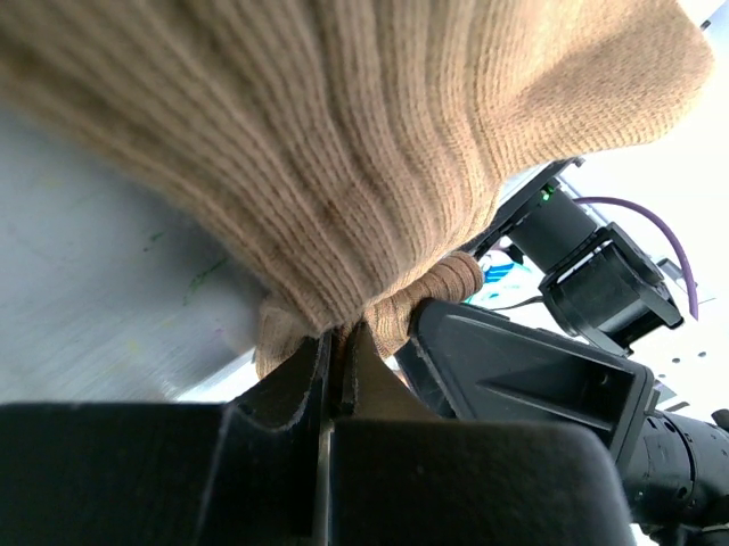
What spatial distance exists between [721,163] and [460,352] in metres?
0.638

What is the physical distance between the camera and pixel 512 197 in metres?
0.372

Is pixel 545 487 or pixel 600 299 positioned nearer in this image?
pixel 545 487

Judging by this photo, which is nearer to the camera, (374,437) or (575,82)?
(374,437)

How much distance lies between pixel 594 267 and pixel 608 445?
0.832 feet

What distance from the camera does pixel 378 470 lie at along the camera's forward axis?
0.101 ft

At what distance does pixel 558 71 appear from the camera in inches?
4.14

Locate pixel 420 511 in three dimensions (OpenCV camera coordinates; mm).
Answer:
(4, 16, 29)

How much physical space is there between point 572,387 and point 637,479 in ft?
0.214

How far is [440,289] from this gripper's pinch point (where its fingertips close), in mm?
35

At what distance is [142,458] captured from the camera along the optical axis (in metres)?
0.031

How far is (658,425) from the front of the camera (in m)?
0.203

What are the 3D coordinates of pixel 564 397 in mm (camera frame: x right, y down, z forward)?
(73, 44, 161)

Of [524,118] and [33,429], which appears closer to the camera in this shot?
[33,429]

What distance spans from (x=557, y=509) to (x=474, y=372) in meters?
0.126

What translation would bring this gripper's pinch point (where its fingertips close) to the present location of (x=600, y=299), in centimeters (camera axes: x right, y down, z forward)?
(20.2, 0.2, 21.6)

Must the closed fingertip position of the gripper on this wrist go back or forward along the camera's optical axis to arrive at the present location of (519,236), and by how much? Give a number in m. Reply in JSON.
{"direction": "forward", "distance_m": 0.251}

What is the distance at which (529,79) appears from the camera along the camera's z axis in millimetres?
100

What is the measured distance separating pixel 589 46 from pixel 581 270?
31.1 cm

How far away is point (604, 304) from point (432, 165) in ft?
1.084

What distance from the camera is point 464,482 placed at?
0.030 meters

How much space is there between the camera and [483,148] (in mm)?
105

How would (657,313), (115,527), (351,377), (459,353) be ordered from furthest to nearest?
1. (657,313)
2. (459,353)
3. (351,377)
4. (115,527)

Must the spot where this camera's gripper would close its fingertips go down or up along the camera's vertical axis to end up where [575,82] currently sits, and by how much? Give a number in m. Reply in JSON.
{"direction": "up", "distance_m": 0.064}

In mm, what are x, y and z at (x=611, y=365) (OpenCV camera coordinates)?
(85, 31, 152)

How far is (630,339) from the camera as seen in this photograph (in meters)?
0.373

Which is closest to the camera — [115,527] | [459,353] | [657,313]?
[115,527]
